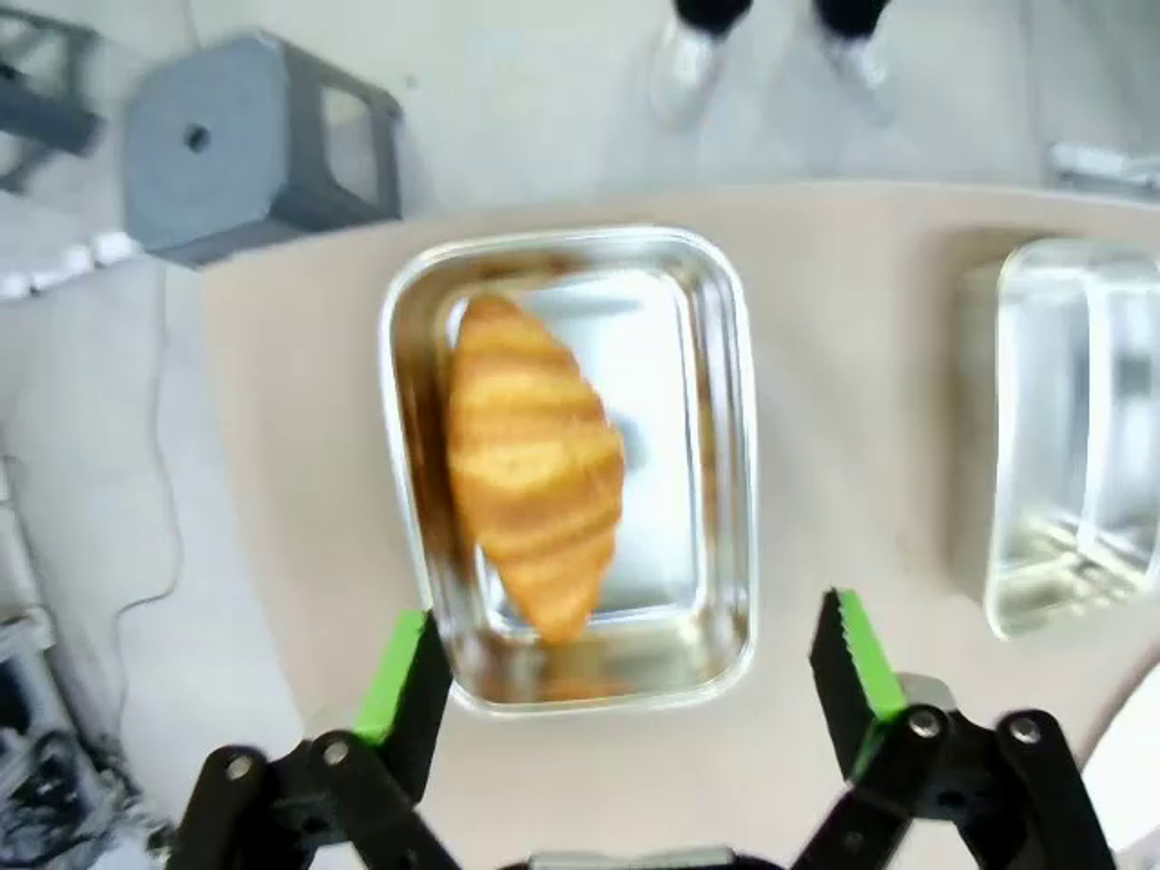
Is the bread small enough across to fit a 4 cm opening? nope
